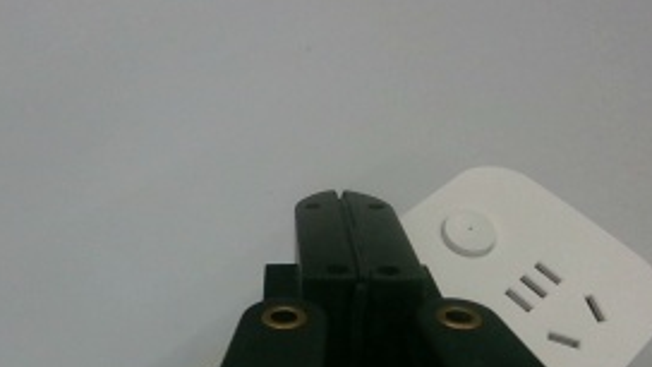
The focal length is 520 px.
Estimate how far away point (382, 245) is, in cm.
9.4
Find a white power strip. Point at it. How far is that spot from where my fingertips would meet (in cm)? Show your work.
Where the fingertips would meet: pixel (325, 239), depth ≈ 10.8 cm
White power strip: pixel (518, 255), depth ≈ 14.7 cm
Ahead = object depth − fingertip depth = 14.7 − 10.8 = 3.9 cm
Right of the fingertips ≈ 5.6 cm
Down from the fingertips ≈ 0.3 cm
Straight-line distance = √(ahead² + right² + down²) = √(3.9² + 5.6² + 0.3²) = 6.8 cm
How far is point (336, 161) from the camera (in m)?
0.210
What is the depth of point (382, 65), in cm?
24.4
